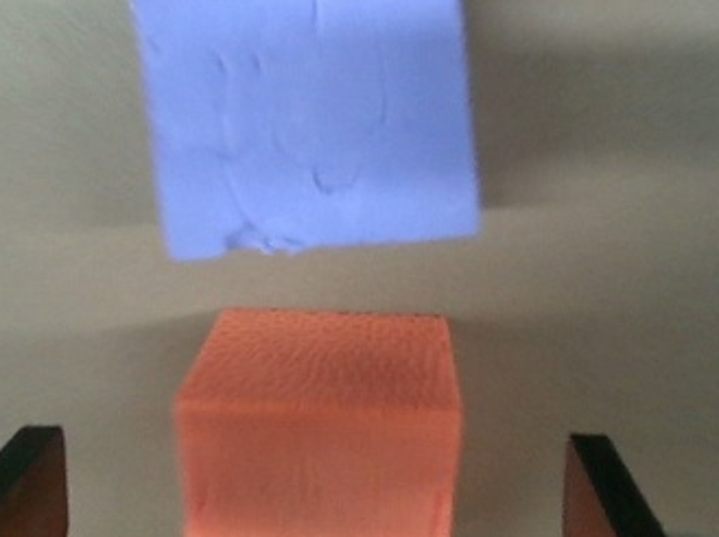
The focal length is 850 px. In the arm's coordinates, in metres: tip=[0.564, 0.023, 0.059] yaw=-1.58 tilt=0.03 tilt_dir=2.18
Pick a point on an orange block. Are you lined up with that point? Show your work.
Orange block: pixel (315, 413)
Spot straight below the gripper: (319, 461)
Gap right in the picture: about -0.001 m
Gap up in the picture: about 0.010 m
Picture right, in the arm's axes = (cos(yaw), sin(yaw)) = (cos(-1.58), sin(-1.58)) = (-0.009, -1.000)
Picture up, in the arm's axes = (-sin(yaw), cos(yaw)) = (1.000, -0.009)
Move = gap right * picture right + gap up * picture up = -0.001 * (-0.009, -1.000) + 0.010 * (1.000, -0.009) = (0.010, 0.001) m
New position = tip + move = (0.564, 0.023) + (0.010, 0.001) = (0.574, 0.024) m
Length of the move = sqrt(0.010^2 + 0.001^2) = 0.010 m
Lined up (within 0.02 m)? 0.010 < 0.02, so yes
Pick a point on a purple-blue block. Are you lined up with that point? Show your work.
Purple-blue block: pixel (307, 90)
Spot straight below the gripper: (319, 461)
Gap right in the picture: about -0.001 m
Gap up in the picture: about 0.075 m
Picture right, in the arm's axes = (cos(yaw), sin(yaw)) = (cos(-1.58), sin(-1.58)) = (-0.009, -1.000)
Picture up, in the arm's axes = (-sin(yaw), cos(yaw)) = (1.000, -0.009)
Move = gap right * picture right + gap up * picture up = -0.001 * (-0.009, -1.000) + 0.075 * (1.000, -0.009) = (0.075, 0.000) m
New position = tip + move = (0.564, 0.023) + (0.075, 0.000) = (0.639, 0.023) m
Length of the move = sqrt(0.075^2 + 0.000^2) = 0.075 m
Lined up (within 0.02 m)? 0.075 >= 0.02, so no
